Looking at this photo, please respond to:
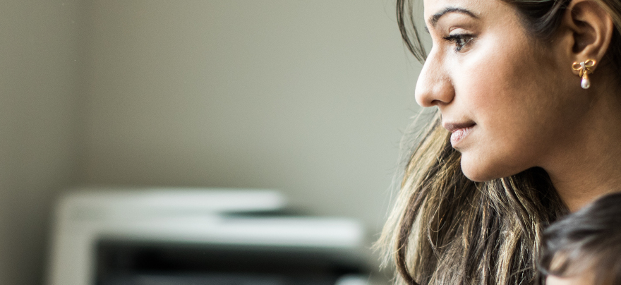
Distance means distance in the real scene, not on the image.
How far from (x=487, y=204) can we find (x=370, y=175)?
1371 millimetres

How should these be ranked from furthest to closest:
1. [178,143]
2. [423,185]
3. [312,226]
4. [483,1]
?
[178,143] > [312,226] > [423,185] > [483,1]

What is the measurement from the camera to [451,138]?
1.01 metres

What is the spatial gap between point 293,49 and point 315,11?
104 millimetres

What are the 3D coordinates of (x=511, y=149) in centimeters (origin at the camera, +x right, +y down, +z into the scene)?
(18, 1, 97)

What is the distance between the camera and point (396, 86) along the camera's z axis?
249 cm

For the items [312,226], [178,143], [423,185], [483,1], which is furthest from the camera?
[178,143]

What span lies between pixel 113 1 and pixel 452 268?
1.71 meters

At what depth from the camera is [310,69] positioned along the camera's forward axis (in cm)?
255

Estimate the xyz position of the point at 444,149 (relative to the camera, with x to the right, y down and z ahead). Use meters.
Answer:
(0.14, 0.01, 1.13)

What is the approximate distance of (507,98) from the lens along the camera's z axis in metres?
0.96

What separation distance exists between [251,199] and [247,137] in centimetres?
39

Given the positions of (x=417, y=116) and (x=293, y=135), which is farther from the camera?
(x=293, y=135)

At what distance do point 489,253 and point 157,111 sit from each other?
1637 mm

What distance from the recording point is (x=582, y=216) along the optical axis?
30.4 inches

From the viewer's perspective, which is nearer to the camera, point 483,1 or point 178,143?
point 483,1

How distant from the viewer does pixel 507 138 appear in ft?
3.16

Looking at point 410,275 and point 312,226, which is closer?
point 410,275

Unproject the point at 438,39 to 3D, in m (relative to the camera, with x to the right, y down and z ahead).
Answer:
(0.12, -0.10, 1.01)

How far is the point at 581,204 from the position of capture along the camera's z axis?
1.03m

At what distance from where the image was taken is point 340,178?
2.51 meters

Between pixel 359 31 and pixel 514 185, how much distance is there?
4.84 ft

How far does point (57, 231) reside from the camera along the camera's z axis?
2.26m
